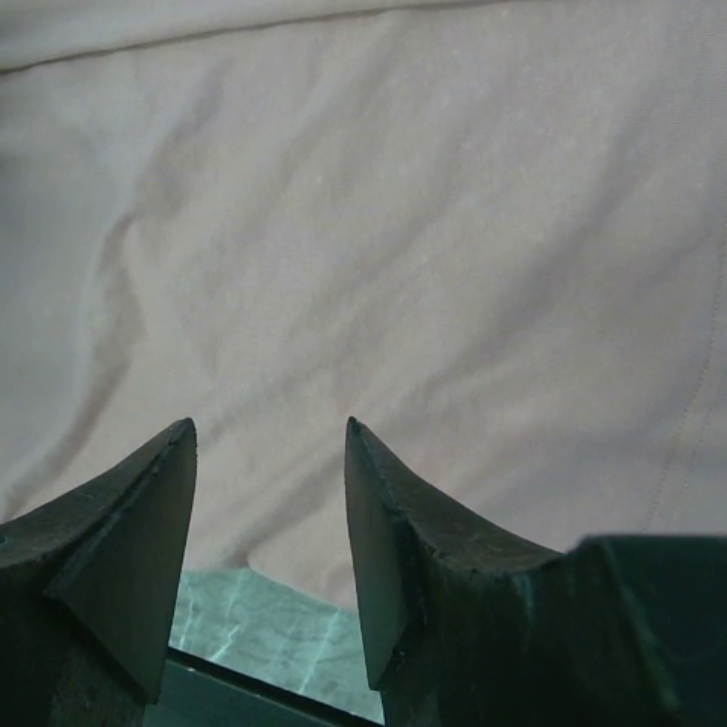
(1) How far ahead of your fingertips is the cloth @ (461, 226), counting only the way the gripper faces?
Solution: Roughly 4.0 inches.
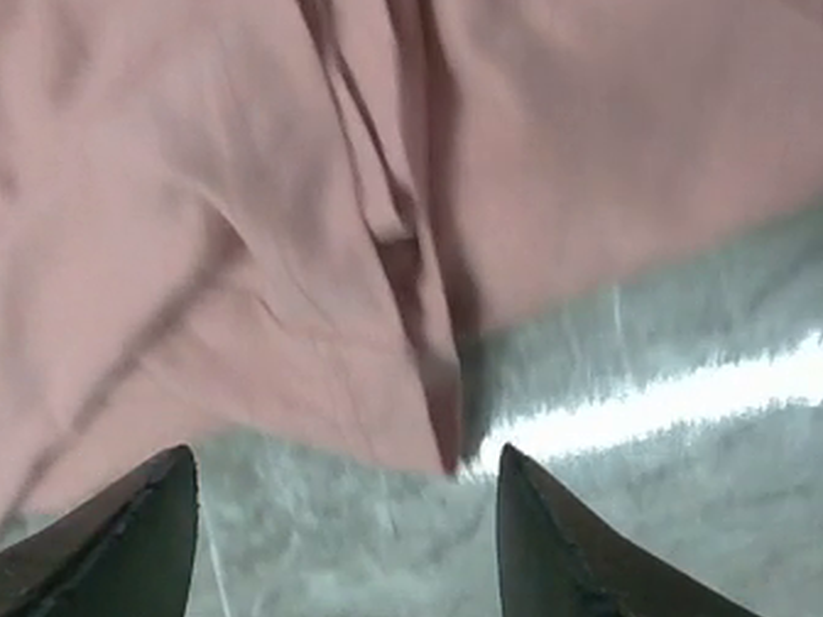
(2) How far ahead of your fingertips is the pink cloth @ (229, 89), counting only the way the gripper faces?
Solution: Roughly 3.5 inches.
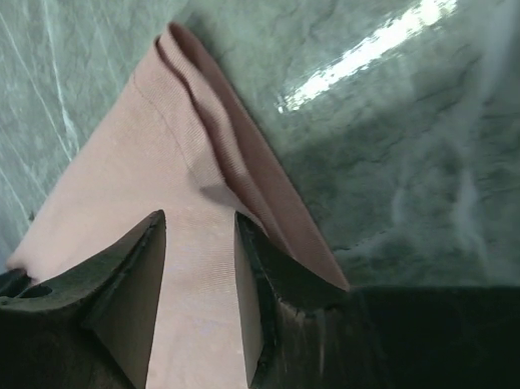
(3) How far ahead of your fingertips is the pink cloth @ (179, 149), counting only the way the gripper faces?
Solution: Roughly 0.9 inches.
